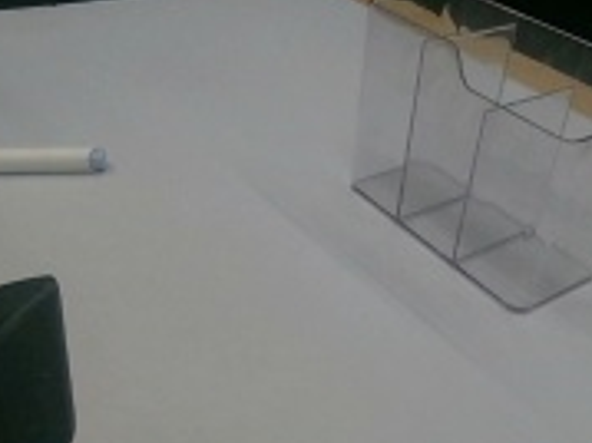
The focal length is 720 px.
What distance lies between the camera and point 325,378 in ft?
0.900

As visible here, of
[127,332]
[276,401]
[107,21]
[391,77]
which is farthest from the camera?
[107,21]

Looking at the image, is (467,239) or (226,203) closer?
(467,239)

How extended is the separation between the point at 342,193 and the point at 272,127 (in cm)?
8.5

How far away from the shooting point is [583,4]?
6.346 ft

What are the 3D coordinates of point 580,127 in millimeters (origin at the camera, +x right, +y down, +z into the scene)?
(129, -43, 322)

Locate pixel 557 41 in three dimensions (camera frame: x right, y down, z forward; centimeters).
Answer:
(11.9, -8.2, 32.4)

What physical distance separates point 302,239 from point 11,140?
181mm

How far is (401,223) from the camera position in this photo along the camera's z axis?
14.36 inches

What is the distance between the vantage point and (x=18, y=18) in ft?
1.896

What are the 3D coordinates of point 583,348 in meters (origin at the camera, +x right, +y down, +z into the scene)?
(0.123, 0.054, 0.299)

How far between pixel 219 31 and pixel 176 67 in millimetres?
86

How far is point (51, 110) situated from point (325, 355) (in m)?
0.258

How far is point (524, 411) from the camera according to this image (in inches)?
10.51

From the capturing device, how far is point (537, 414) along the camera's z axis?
0.870 feet

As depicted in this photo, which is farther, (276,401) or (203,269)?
(203,269)

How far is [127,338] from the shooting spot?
286 mm

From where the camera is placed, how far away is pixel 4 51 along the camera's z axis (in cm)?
51.6

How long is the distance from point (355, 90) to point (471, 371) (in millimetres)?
274

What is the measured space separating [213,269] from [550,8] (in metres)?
1.843

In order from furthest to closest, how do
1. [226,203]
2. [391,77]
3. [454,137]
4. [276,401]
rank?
[226,203] → [391,77] → [454,137] → [276,401]

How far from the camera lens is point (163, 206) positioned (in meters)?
0.366
